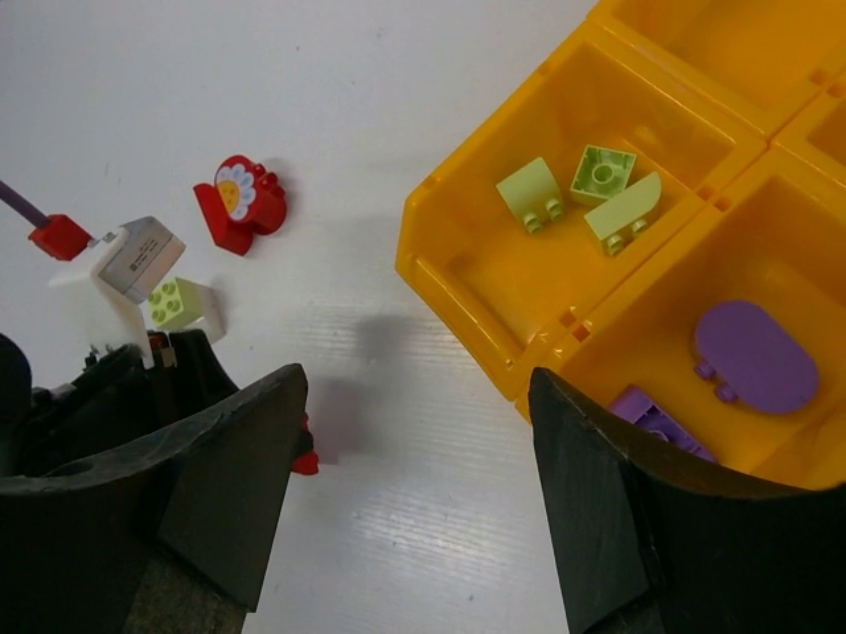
> For alignment with the white tag at pixel (136, 258), would you move the gripper left or right? Use a full sentence.
The side of the gripper that the white tag at pixel (136, 258) is on is the left.
> If I wanted my jaws lined up with the red flower brick at pixel (238, 201), how far would I slide sideways in centimetres? Round it. Use a full sentence.
The lateral move that lines the hand up with the red flower brick at pixel (238, 201) is 15 cm left.
> Determine the axial distance between the fingertips and the white tag at pixel (136, 258). (in centimetres) Round it. Use a full sentence.
The approach depth from the fingertips to the white tag at pixel (136, 258) is about 9 cm.
